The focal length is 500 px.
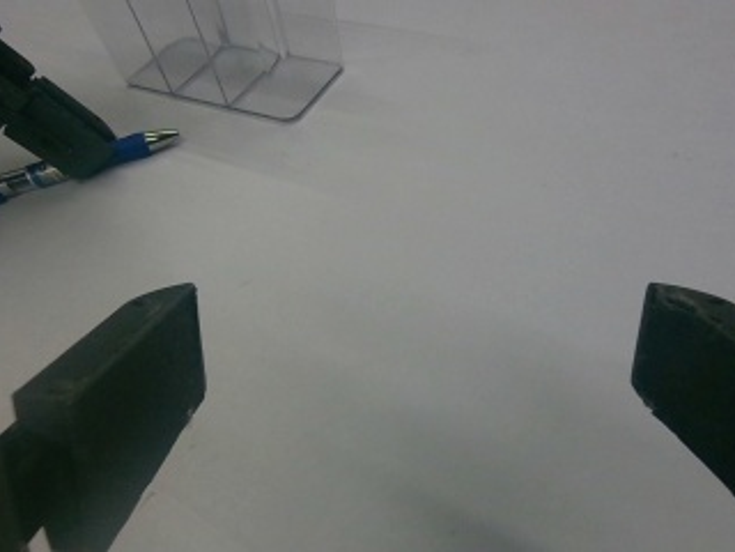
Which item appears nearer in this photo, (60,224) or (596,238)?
(596,238)

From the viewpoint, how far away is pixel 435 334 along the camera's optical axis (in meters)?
0.176

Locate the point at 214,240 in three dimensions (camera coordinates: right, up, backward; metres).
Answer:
(-0.066, 0.015, -0.215)

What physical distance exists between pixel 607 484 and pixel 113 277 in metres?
0.196

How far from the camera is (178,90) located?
282 mm

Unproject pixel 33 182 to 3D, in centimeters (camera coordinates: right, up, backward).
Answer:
(-16.5, 4.6, -24.6)

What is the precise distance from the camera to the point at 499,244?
196mm

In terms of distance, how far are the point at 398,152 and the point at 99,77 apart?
0.210 meters

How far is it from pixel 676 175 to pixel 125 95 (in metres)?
0.295

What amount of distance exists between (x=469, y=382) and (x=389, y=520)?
4.9cm

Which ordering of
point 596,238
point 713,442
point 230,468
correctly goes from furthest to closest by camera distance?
point 596,238, point 230,468, point 713,442

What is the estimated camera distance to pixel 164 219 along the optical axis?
0.227 meters

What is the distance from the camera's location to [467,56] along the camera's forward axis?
0.279m

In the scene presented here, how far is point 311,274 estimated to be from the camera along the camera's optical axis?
198 millimetres

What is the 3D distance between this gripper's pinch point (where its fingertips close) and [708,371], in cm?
5.7

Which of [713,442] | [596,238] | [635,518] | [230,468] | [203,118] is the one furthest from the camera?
[203,118]

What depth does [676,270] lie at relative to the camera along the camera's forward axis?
0.180m

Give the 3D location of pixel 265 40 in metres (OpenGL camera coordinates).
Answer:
(-0.051, 0.119, -0.251)

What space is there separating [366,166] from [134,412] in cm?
17.9

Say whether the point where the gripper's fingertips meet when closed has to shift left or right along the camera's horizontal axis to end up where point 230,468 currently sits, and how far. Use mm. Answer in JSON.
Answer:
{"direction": "left", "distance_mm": 52}

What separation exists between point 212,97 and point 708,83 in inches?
10.01

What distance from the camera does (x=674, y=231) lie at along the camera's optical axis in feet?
0.625

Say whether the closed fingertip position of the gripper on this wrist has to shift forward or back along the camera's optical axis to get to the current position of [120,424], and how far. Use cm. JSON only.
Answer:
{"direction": "back", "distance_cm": 4.5}

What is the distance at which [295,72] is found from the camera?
280 mm

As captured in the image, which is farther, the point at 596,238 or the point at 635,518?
the point at 596,238

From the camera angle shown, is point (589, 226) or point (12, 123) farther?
point (12, 123)

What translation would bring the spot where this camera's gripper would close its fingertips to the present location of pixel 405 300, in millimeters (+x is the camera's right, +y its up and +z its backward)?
(4, -3, -73)
